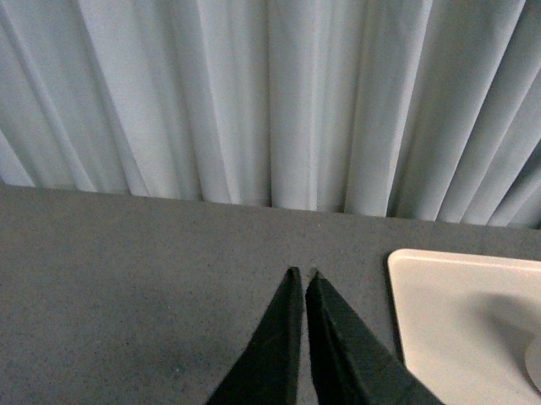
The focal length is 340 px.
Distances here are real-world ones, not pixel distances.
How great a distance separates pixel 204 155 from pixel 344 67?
25.7cm

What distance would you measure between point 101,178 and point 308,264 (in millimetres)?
444

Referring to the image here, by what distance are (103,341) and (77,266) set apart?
157 millimetres

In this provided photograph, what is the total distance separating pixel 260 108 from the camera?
0.52 m

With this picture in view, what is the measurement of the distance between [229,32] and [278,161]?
20.2cm

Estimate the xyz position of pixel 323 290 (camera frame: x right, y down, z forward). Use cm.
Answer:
(1.4, 2.1, 8.6)

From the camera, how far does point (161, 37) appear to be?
1.553 ft

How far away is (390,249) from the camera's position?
528 millimetres

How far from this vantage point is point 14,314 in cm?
41.8

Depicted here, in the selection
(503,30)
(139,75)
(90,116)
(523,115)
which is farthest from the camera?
(90,116)

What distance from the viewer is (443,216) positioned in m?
0.58

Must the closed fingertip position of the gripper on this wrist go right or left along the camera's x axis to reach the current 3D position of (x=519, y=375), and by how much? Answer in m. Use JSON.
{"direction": "right", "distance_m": 0.255}

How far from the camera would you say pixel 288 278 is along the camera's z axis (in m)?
0.09

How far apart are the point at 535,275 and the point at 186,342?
0.49m

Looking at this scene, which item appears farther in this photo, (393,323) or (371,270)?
(371,270)

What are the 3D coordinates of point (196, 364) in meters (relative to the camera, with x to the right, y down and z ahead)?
(-0.079, 0.170, 0.362)

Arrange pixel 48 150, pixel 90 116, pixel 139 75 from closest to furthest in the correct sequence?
1. pixel 139 75
2. pixel 90 116
3. pixel 48 150

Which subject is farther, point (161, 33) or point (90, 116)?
point (90, 116)

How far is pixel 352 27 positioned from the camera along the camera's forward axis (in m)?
0.43

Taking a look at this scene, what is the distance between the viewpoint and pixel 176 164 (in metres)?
0.62

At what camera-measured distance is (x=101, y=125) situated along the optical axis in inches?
22.69

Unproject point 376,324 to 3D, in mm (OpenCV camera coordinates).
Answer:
(129, 142, 407)

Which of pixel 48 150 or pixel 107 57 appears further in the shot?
pixel 48 150

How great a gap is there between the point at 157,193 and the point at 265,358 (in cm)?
61.9

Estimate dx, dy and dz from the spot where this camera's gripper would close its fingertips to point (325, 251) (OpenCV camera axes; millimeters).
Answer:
(78, 46, 424)

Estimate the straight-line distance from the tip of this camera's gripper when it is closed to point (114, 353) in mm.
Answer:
356

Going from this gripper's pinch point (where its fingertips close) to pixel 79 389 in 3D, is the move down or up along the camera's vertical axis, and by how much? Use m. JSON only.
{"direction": "down", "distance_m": 0.163}
